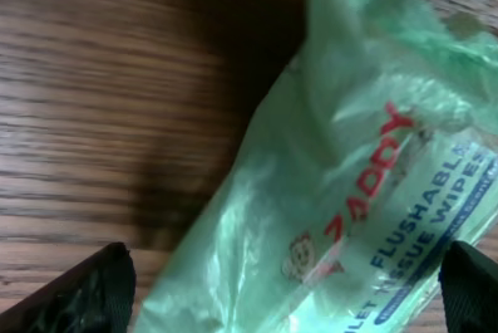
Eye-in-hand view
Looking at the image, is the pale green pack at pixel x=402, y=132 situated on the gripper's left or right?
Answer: right
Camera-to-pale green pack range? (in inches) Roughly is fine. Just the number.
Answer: 3
